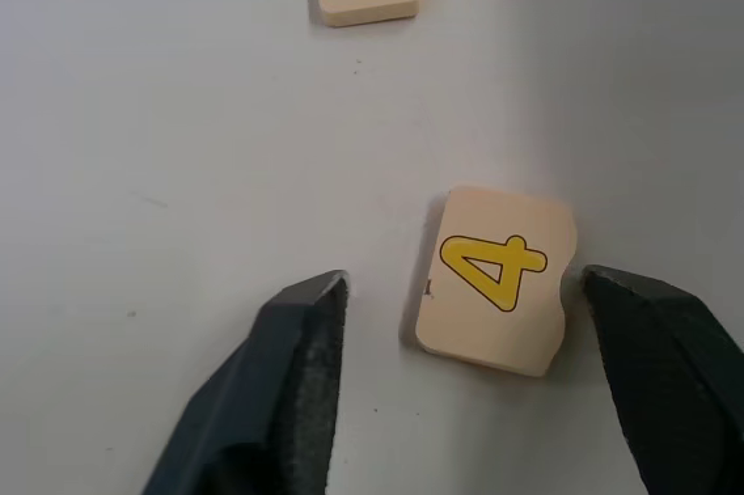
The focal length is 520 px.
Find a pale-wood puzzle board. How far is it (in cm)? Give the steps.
Location: (490, 311)
Opposite edges: (431, 268), (558, 291)
Size in the image = √((558 - 431)² + (291 - 268)²) = 129 px
Physical size ≈ 2.5 cm
Depth = focal length · physical size / size in the image = 520 · 2.5 / 129 = 10.1 cm
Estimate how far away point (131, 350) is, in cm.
9.9
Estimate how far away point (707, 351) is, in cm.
6.4
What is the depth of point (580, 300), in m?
0.102
